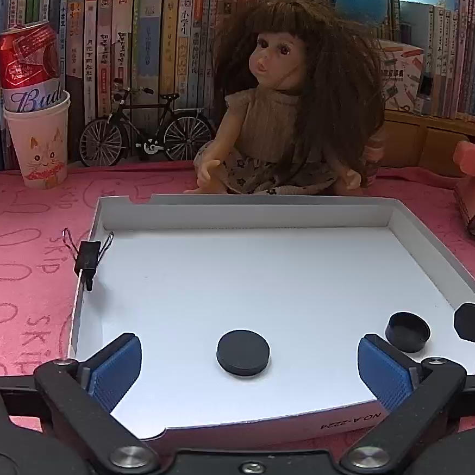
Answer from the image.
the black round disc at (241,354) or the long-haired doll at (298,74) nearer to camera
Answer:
That would be the black round disc.
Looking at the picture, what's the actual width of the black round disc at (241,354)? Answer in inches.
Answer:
Looks like 1.3 inches.
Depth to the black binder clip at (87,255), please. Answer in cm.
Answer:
The camera is 26.7 centimetres from the black binder clip at (87,255).
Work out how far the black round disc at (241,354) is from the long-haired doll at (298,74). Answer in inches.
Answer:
About 11.1 inches.
